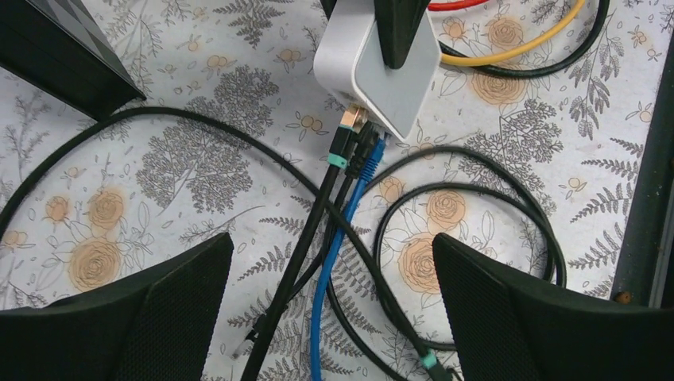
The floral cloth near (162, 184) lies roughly 7 in from the fingertips.
